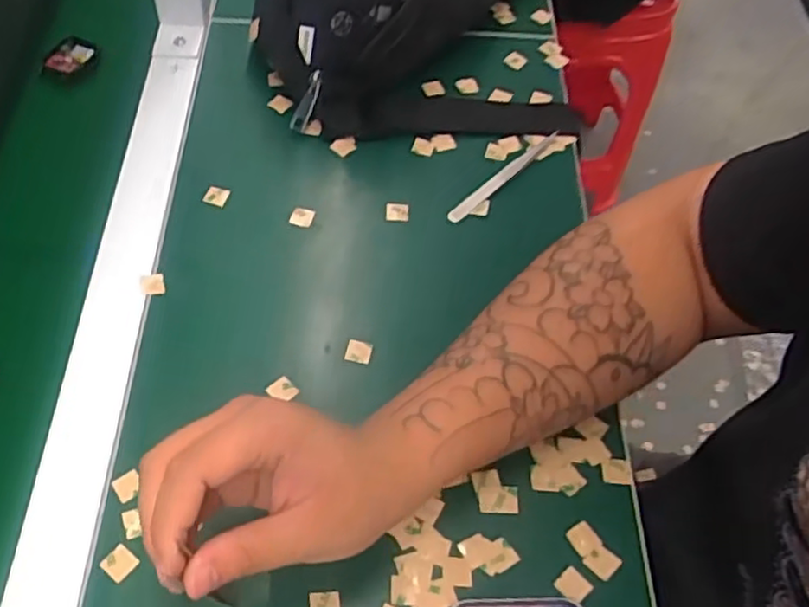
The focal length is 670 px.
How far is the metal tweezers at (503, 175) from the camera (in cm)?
49.8
